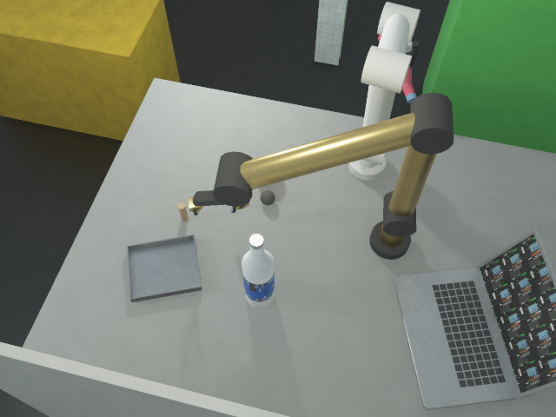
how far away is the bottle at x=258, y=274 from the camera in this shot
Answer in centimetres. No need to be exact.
127
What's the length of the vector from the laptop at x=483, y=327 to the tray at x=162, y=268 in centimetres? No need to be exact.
84
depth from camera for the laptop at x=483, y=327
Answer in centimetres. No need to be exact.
140
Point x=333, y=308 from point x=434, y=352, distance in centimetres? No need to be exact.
27
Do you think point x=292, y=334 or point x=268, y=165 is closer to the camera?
point x=268, y=165
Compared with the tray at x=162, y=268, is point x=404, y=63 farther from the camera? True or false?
False.
